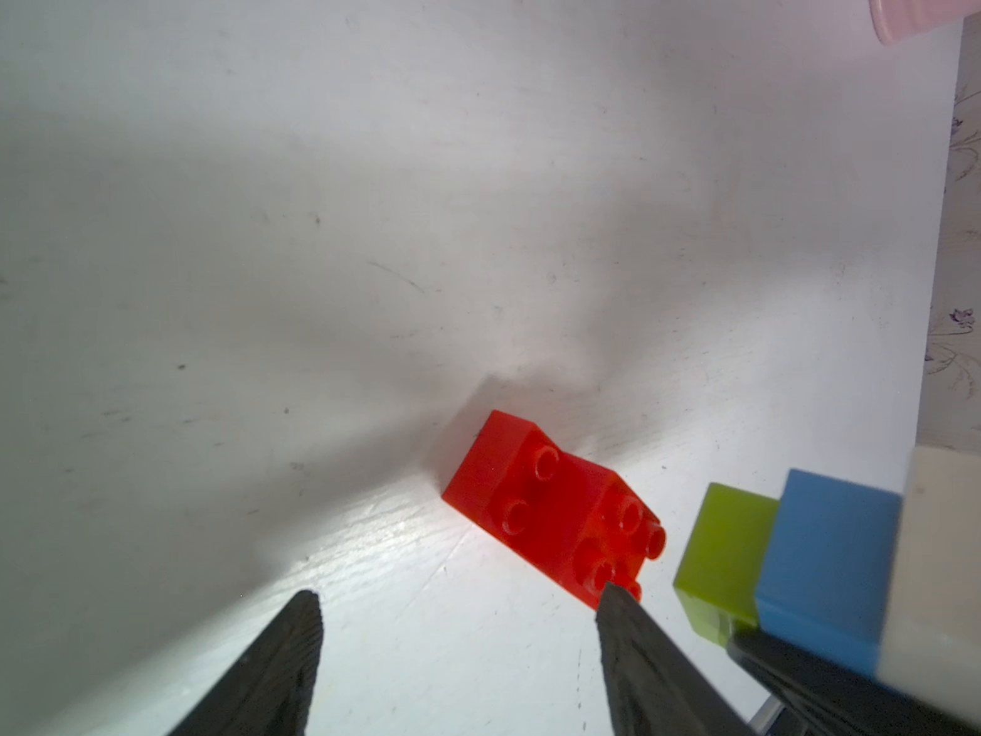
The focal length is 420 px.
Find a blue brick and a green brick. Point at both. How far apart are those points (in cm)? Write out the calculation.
Blue brick: at (826, 566), depth ≈ 9.6 cm
Green brick: at (721, 560), depth ≈ 11.6 cm
Difference across the image ≈ 1.4 cm
Depth difference = 11.6 - 9.6 = 2.0 cm
Distance = √(difference across the image² + depth difference²) = √(1.4² + 2.0²) = 2.4 cm
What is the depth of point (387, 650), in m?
0.123
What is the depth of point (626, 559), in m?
0.120
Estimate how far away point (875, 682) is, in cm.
9.1
